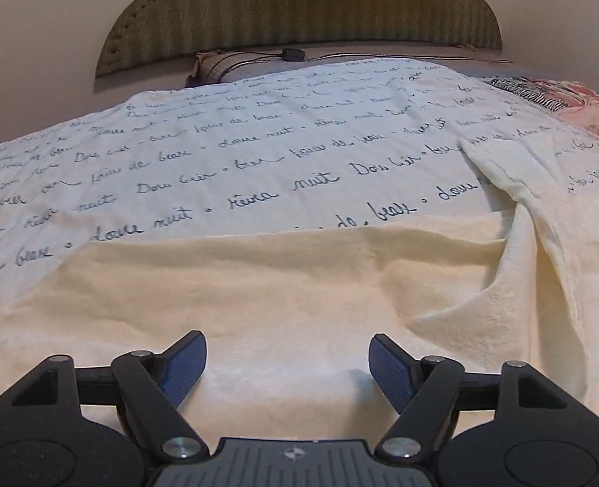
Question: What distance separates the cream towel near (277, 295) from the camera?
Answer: 212 millimeters

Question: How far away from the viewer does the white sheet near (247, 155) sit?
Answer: 392 millimeters

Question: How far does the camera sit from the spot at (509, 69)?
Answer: 1213 millimeters

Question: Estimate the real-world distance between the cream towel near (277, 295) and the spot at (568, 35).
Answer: 2277 millimeters

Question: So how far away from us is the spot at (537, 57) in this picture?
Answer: 1713 millimeters

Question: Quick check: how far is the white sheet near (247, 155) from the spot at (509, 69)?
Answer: 1357 millimeters

